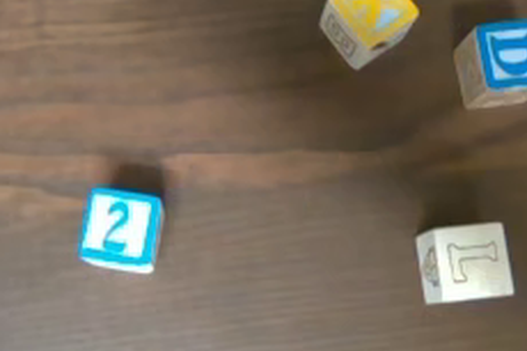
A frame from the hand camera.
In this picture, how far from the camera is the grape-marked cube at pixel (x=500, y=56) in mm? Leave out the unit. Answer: 321
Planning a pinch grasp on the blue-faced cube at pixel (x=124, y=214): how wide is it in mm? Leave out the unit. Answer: 32
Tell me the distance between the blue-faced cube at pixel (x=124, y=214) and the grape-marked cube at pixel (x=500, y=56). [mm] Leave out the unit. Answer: 175
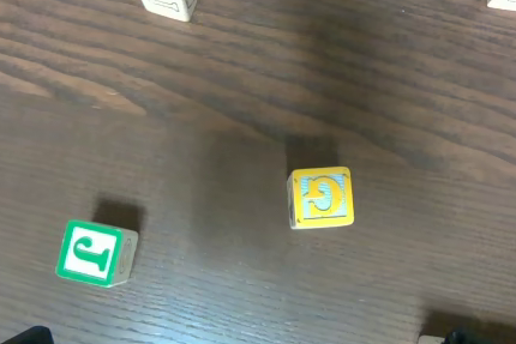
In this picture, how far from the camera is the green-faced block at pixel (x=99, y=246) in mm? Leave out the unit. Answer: 202
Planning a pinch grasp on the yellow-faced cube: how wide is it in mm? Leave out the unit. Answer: 33
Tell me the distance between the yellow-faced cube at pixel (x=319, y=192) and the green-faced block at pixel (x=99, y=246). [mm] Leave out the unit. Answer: 118
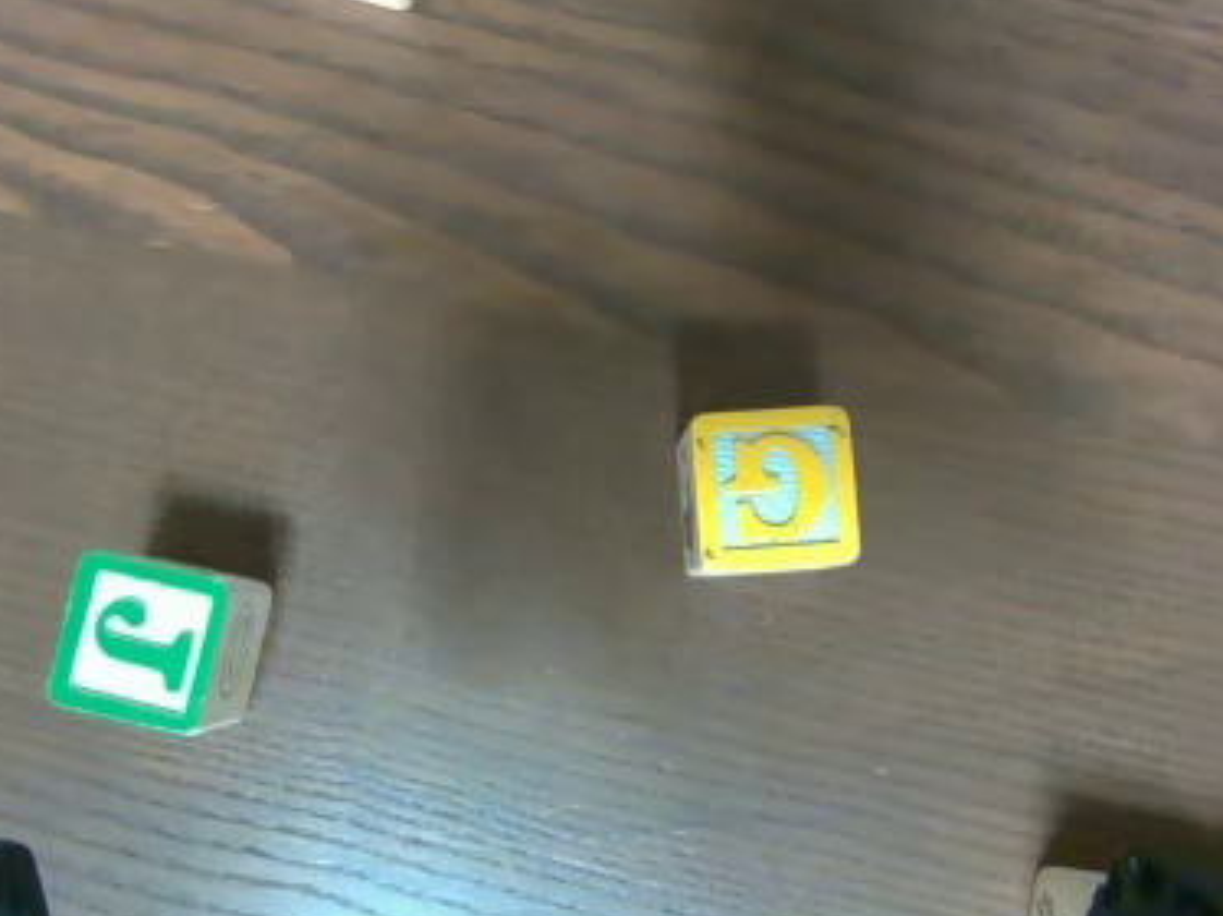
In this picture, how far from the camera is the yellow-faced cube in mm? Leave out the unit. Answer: 202
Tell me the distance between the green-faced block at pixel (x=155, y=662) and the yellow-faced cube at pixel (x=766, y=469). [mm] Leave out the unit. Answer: 122
